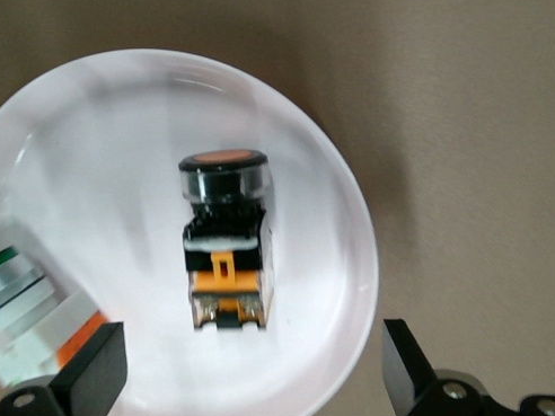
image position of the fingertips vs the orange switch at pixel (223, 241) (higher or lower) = Lower
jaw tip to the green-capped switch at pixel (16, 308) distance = 10.6 cm
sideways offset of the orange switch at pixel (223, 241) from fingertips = Left by 1.0 cm
